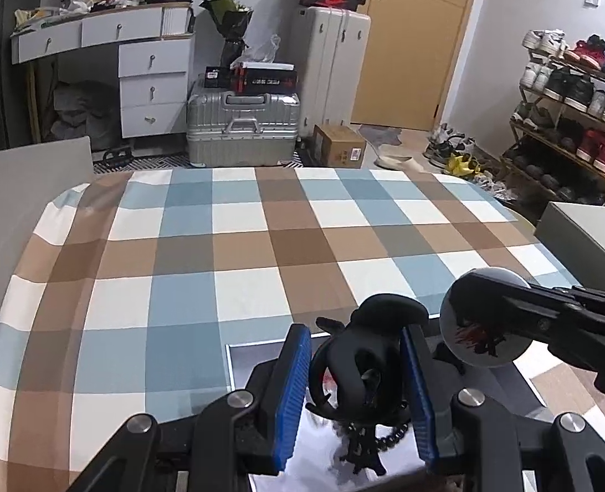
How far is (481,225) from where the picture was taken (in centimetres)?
45.7

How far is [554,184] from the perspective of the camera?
1.23 m

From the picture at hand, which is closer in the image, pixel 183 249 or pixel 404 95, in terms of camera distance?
pixel 183 249

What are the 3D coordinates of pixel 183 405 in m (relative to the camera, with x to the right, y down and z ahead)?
(-0.088, 0.110, 0.213)

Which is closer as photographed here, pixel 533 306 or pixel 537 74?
pixel 533 306

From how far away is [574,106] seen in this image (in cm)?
101.0

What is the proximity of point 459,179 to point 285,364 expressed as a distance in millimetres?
595

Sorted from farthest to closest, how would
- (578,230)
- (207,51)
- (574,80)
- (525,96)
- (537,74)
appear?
(207,51) → (525,96) → (537,74) → (574,80) → (578,230)

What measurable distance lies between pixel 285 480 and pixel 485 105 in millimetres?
2377

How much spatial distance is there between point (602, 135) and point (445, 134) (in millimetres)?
1121

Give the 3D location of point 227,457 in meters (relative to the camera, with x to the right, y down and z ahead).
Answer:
(-0.017, 0.043, 0.060)

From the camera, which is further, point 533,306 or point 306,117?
point 306,117

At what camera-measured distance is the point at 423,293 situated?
0.33 m

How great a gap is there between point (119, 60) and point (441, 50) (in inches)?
78.45

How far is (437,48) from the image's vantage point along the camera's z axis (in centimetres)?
193.1

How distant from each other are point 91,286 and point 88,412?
0.13m

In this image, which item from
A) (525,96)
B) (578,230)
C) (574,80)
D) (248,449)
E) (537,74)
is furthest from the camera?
(525,96)

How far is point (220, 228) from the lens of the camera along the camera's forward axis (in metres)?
0.38

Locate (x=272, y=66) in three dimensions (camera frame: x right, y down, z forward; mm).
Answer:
(-144, -721, 1246)

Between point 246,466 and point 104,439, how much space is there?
188mm

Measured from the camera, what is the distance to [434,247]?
15.65 inches

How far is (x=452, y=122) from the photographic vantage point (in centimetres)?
224.4

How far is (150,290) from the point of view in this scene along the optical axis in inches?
11.62
